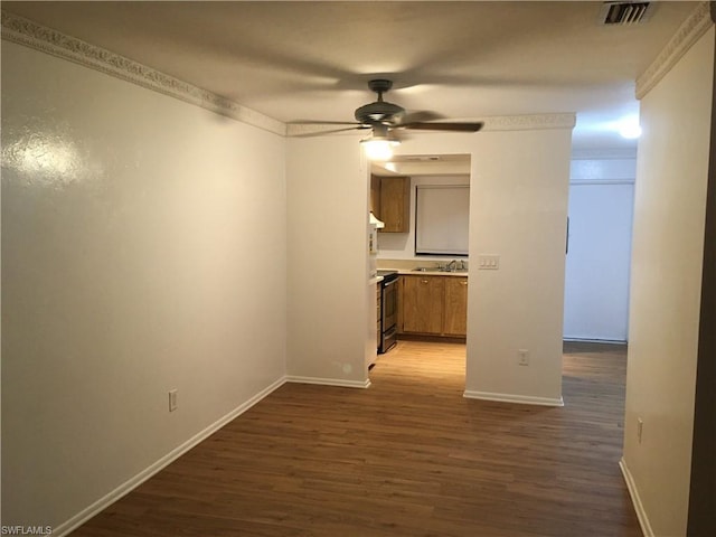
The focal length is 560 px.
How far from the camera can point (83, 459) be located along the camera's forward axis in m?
2.79

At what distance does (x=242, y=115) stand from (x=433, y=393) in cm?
280

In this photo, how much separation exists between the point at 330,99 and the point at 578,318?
4.79 meters

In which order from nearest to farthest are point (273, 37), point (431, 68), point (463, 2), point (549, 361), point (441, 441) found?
point (463, 2) → point (273, 37) → point (431, 68) → point (441, 441) → point (549, 361)

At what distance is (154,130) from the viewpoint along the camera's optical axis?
3254 mm

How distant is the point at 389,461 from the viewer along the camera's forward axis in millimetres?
3508

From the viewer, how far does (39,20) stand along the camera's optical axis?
2.43 m

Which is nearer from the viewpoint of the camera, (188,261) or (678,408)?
(678,408)

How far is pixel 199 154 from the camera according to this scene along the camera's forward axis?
371 centimetres

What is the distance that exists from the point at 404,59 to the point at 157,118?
1473mm

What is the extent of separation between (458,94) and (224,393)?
2675 millimetres

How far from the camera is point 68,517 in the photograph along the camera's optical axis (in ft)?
8.85

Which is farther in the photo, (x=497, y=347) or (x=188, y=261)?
(x=497, y=347)

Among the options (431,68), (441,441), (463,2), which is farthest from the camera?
(441,441)

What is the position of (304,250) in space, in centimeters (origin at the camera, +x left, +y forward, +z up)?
(48, 509, 17)

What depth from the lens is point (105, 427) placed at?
9.61ft

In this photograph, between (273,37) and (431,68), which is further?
(431,68)

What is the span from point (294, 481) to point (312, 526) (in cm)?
49

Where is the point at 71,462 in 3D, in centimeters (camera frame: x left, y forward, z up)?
(139, 271, -94)

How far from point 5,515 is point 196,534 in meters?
0.82

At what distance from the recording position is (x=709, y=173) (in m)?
1.96

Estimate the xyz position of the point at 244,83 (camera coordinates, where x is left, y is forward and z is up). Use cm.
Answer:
(71, 350, 115)

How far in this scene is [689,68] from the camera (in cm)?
230
